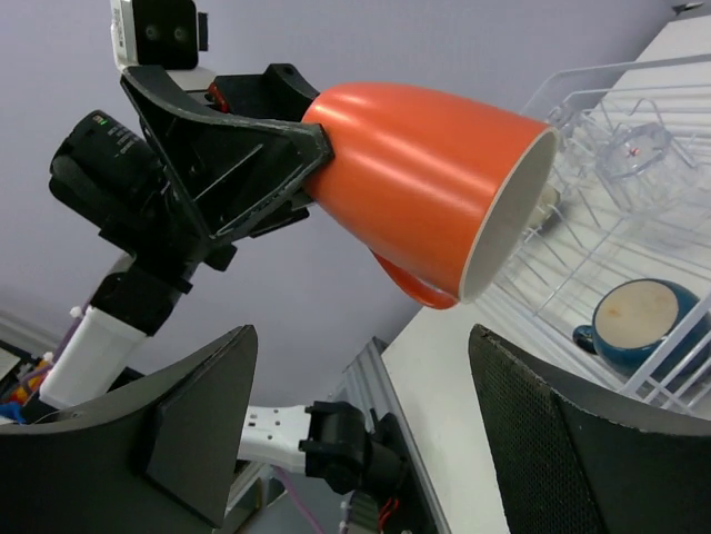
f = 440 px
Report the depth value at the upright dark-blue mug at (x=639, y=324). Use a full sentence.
Seen from the camera, the upright dark-blue mug at (x=639, y=324) lies at a depth of 13.0 inches.

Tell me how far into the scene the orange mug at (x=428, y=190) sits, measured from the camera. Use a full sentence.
From the lens, the orange mug at (x=428, y=190) is about 6.3 inches away.

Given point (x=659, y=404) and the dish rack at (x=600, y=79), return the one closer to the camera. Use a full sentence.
For point (x=659, y=404) versus the dish rack at (x=600, y=79), closer to the camera is point (x=659, y=404).

